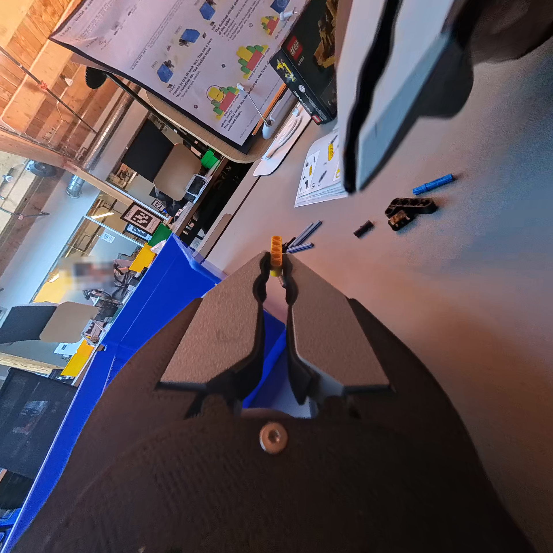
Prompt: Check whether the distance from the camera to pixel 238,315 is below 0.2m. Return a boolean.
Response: true

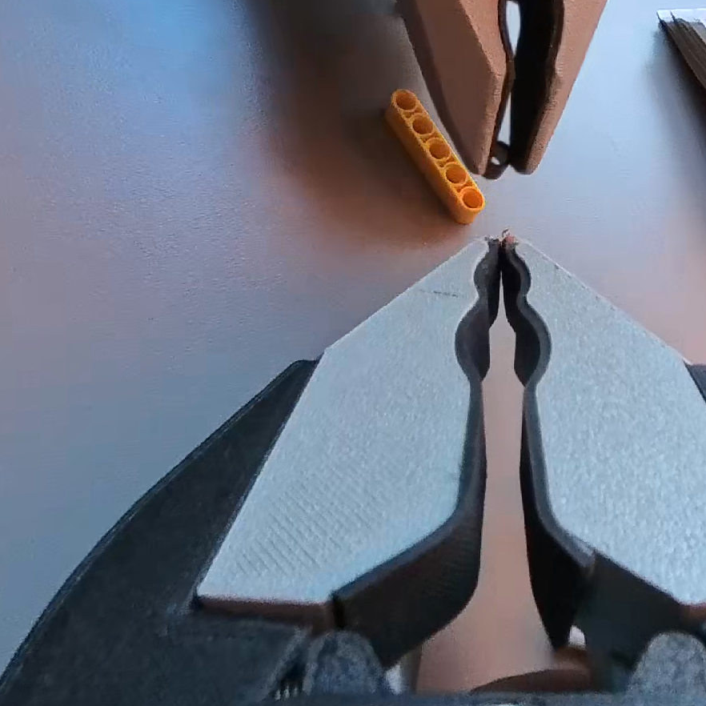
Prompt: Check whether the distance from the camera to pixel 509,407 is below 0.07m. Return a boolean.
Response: false

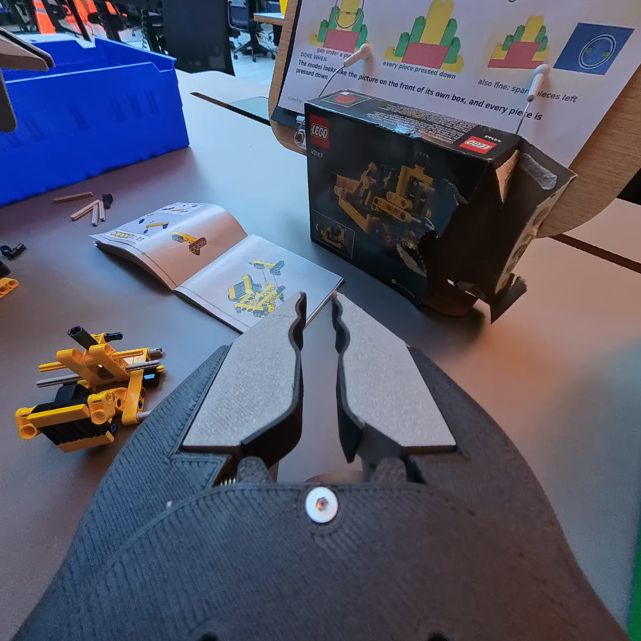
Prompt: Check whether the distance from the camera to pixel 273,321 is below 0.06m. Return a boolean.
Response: false

